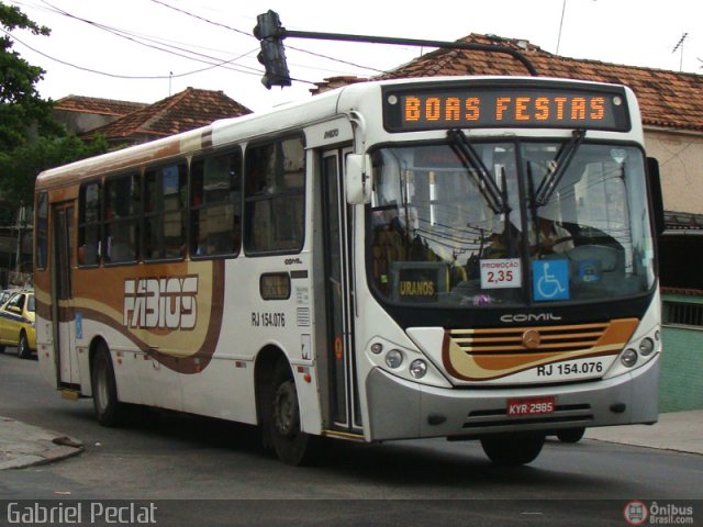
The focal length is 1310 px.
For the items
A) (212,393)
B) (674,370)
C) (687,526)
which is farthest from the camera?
(674,370)

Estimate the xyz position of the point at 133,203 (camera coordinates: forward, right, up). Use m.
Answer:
(15.22, -2.52, 0.69)

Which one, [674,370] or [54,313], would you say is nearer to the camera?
[54,313]

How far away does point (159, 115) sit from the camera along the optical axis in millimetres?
53344

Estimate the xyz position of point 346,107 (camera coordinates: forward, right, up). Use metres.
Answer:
(10.52, -0.04, 1.25)

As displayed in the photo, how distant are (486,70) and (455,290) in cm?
2352

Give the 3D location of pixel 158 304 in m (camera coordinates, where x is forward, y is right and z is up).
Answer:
(14.41, -2.11, -0.45)

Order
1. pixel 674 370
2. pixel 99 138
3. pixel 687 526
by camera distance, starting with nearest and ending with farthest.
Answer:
pixel 687 526, pixel 674 370, pixel 99 138

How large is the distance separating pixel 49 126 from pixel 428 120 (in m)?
36.3

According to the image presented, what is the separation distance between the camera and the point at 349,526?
328 inches

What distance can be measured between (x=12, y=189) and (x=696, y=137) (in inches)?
962

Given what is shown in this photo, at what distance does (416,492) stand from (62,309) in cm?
871

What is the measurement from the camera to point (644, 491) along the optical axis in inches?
408

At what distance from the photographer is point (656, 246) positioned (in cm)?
1064

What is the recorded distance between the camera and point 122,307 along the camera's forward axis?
1540 cm

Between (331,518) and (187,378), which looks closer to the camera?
(331,518)

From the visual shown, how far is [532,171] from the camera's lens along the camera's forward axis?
1027 centimetres

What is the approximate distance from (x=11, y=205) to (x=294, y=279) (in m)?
38.0

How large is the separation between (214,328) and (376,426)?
346 cm

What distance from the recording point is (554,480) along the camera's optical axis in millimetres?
11125

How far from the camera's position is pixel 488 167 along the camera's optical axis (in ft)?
33.5

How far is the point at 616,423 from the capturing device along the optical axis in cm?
1034

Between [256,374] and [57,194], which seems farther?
[57,194]
